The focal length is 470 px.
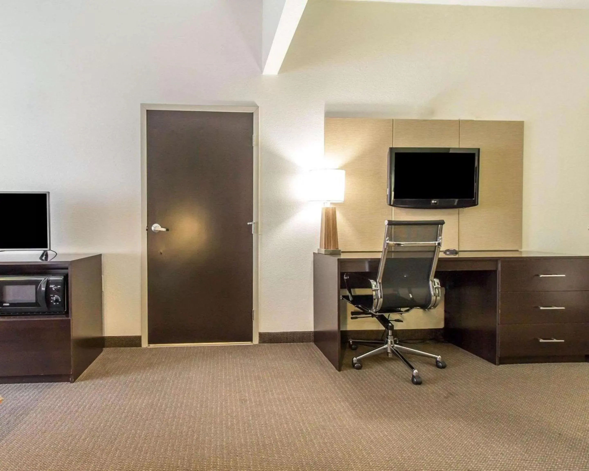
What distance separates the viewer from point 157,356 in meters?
3.61

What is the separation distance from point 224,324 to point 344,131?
1.90m

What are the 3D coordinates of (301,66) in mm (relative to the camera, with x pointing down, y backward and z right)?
(-1421, -3908, 61)

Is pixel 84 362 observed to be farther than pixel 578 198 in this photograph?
No

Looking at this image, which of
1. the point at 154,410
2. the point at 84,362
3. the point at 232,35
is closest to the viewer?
the point at 154,410

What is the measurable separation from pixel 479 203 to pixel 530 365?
4.52 ft

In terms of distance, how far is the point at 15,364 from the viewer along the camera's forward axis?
3.00 m

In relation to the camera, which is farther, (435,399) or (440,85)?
(440,85)

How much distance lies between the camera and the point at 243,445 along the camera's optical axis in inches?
83.9

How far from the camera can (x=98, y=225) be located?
3.77m

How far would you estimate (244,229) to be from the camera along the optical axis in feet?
12.9

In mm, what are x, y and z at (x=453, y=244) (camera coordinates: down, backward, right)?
(80, -3982, 1363)

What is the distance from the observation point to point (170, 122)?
12.6 feet

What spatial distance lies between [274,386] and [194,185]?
1799mm

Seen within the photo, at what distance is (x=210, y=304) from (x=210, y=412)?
4.80 feet

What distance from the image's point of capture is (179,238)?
152 inches

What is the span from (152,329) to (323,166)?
1966mm

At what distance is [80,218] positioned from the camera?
12.3 ft

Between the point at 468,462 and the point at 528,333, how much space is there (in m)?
1.69

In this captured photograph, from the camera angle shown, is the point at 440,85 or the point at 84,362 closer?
the point at 84,362

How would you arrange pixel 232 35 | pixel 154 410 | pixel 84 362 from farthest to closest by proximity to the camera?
pixel 232 35
pixel 84 362
pixel 154 410

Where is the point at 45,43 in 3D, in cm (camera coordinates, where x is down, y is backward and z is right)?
(-152, -367, -196)

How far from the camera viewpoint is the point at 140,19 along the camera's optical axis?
12.3 feet
